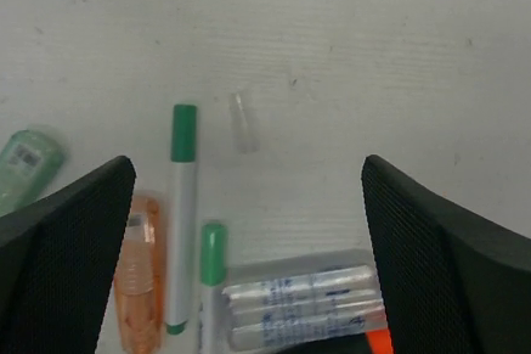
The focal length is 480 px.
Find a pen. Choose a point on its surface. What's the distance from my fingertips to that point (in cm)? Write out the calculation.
Where the fingertips would meet: at (241, 193), depth ≈ 14.8 cm
Pen: at (180, 280), depth ≈ 25.1 cm
Ahead = object depth − fingertip depth = 25.1 − 14.8 = 10.3 cm
Right of the fingertips ≈ -3.8 cm
Down from the fingertips ≈ 6.3 cm
Distance = √(ahead² + right² + down²) = √(10.3² + (-3.8)² + 6.3²) = 12.7 cm
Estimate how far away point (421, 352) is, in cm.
9.8
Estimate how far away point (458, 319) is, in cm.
7.9
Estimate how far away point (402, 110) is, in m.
0.264
